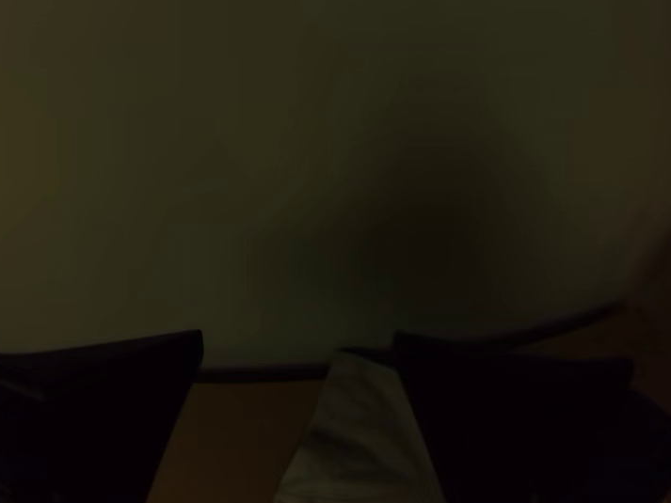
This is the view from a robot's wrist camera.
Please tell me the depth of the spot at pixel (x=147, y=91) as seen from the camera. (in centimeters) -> Approximately 14.9 centimeters
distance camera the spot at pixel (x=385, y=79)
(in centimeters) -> Approximately 18.2 centimeters
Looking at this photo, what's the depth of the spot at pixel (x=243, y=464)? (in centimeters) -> Approximately 25.2 centimeters
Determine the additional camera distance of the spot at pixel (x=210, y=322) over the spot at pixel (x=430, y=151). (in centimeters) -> Approximately 6.2 centimeters
